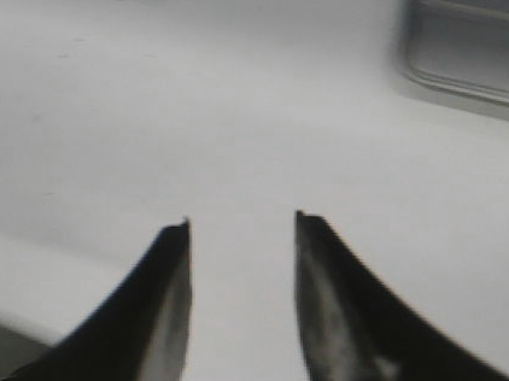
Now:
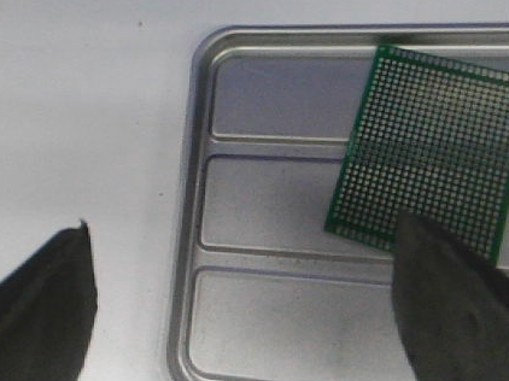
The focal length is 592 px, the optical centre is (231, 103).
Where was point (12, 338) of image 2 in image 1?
on the gripper
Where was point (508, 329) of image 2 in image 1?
on the gripper
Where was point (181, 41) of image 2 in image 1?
out of view
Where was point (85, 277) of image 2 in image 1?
on the gripper
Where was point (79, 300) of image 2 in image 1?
on the gripper
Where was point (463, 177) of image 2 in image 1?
out of view
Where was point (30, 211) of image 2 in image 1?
out of view
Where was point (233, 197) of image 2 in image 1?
out of view
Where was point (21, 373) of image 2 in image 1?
on the gripper
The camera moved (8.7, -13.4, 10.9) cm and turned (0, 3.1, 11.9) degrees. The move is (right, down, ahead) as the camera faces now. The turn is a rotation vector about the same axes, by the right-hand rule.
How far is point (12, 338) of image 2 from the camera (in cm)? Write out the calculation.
Same point in image 1: it moves with the camera, so can't triangulate
Estimated depth ≈ 7.9 cm
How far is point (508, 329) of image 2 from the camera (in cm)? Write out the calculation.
Same point in image 1: it moves with the camera, so can't triangulate
Estimated depth ≈ 7.5 cm
